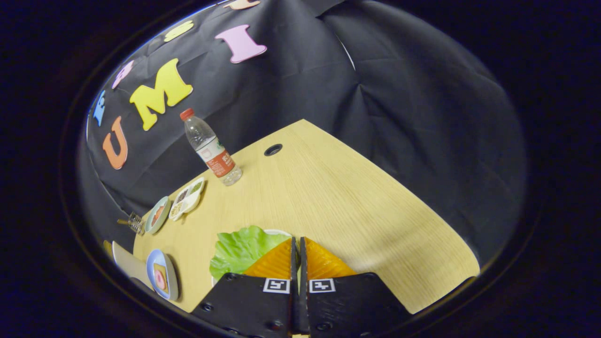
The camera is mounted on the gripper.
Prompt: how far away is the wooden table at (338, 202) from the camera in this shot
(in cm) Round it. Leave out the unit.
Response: 20

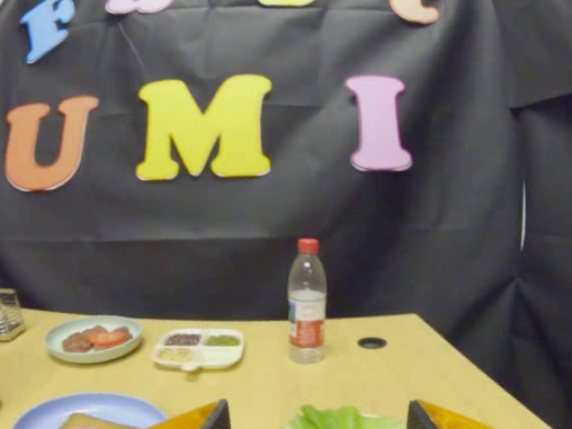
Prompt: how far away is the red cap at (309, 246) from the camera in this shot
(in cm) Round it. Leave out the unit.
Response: 59

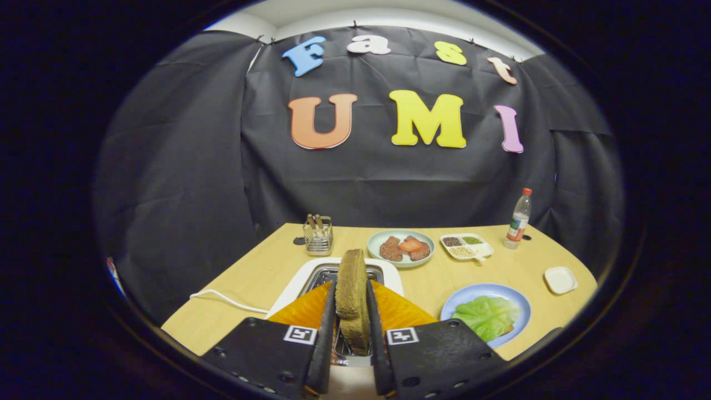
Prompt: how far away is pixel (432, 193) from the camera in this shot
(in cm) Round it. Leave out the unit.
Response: 77

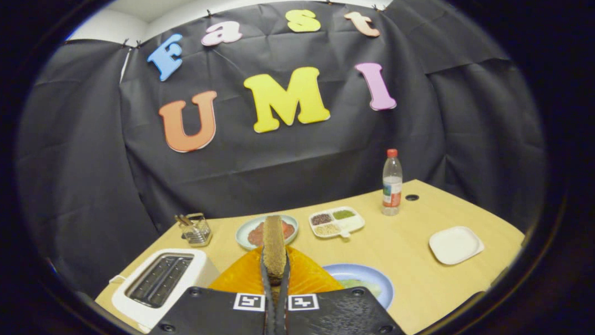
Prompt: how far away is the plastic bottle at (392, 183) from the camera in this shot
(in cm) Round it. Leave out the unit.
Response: 49

